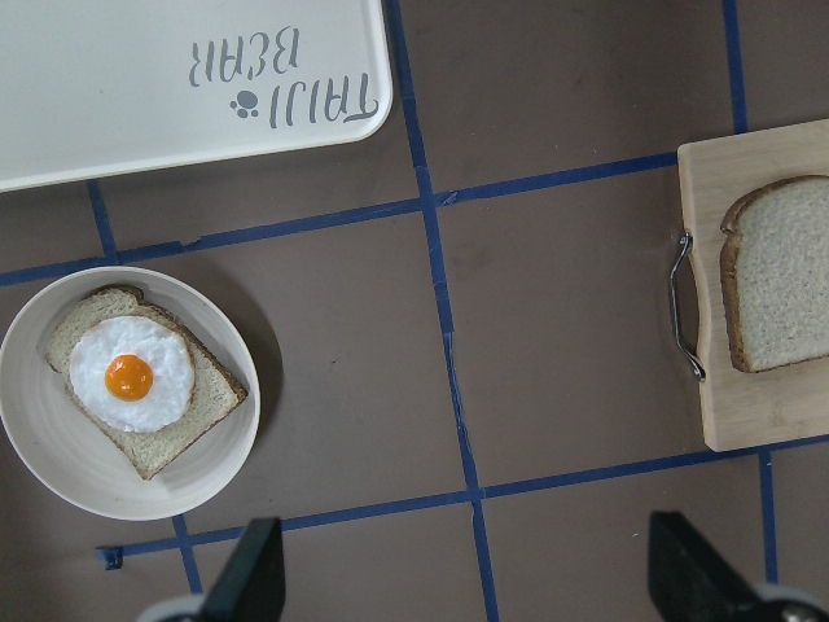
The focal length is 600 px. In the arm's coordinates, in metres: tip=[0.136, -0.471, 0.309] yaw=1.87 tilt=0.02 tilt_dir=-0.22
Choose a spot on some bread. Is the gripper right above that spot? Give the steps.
Bread: at (216, 391)
Where the gripper would land: (438, 340)
Gap right in the image: about -0.169 m
Gap up in the image: about -0.035 m
Image right, in the arm's axes = (cos(yaw), sin(yaw)) = (cos(1.87), sin(1.87)) = (-0.295, 0.956)
Image up, in the arm's axes = (-sin(yaw), cos(yaw)) = (-0.956, -0.295)
Move = gap right * image right + gap up * image up = -0.169 * (-0.295, 0.956) + (-0.035) * (-0.956, -0.295) = (0.083, -0.151) m
New position = tip + move = (0.136, -0.471) + (0.083, -0.151) = (0.219, -0.622) m
Length of the move = sqrt(0.083^2 + (-0.151)^2) = 0.172 m
Lined up (within 0.02 m)? 0.172 >= 0.02, so no
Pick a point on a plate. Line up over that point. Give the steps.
Plate: at (58, 443)
Where the gripper would land: (438, 340)
Gap right in the image: about -0.302 m
Gap up in the image: about -0.080 m
Image right, in the arm's axes = (cos(yaw), sin(yaw)) = (cos(1.87), sin(1.87)) = (-0.295, 0.956)
Image up, in the arm's axes = (-sin(yaw), cos(yaw)) = (-0.956, -0.295)
Move = gap right * image right + gap up * image up = -0.302 * (-0.295, 0.956) + (-0.080) * (-0.956, -0.295) = (0.166, -0.265) m
New position = tip + move = (0.136, -0.471) + (0.166, -0.265) = (0.302, -0.736) m
Length of the move = sqrt(0.166^2 + (-0.265)^2) = 0.313 m
Lined up already (within 0.02 m)? 0.313 >= 0.02, so no
